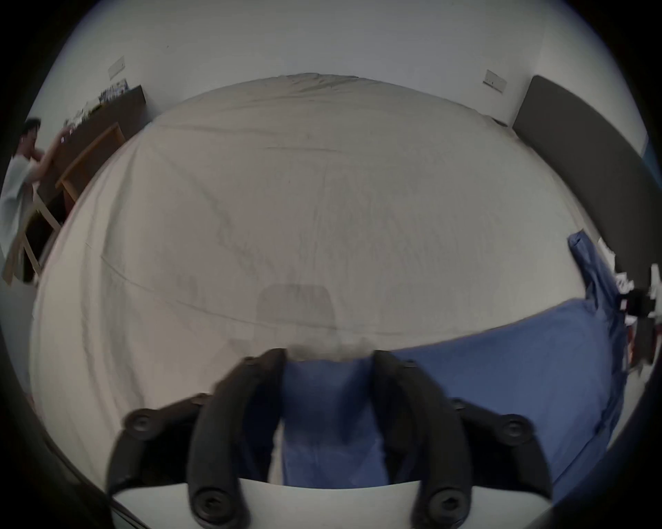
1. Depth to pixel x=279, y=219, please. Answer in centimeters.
15.6 centimeters
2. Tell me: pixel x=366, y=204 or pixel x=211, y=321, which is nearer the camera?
Pixel x=211, y=321
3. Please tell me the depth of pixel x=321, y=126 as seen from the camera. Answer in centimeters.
25.6 centimeters
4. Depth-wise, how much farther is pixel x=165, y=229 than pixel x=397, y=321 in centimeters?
3.7 centimeters
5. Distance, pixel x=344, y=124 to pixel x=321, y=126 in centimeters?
4.1 centimeters
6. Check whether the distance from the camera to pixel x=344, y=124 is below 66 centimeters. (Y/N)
Y
